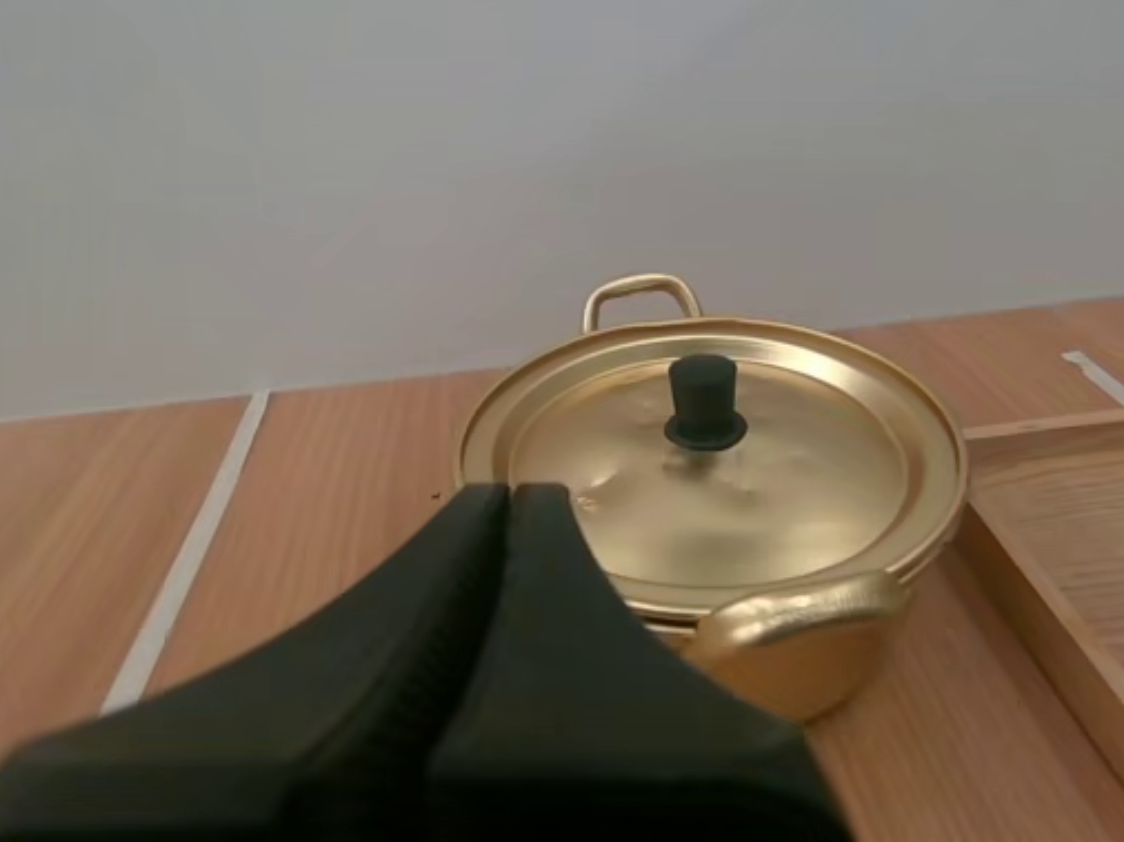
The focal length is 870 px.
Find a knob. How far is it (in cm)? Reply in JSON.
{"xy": [703, 405], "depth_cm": 28.0}
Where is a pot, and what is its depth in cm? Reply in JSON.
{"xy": [769, 629], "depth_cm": 19.7}
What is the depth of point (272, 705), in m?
0.06
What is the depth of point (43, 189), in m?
0.43
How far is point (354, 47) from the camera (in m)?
0.42
